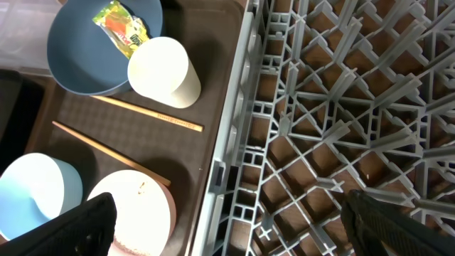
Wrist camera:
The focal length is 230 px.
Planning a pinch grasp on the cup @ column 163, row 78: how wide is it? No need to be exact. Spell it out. Seven centimetres
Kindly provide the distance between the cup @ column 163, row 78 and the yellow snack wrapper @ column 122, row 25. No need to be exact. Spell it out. Eighteen centimetres
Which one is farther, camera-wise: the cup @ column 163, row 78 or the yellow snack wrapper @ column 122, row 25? The yellow snack wrapper
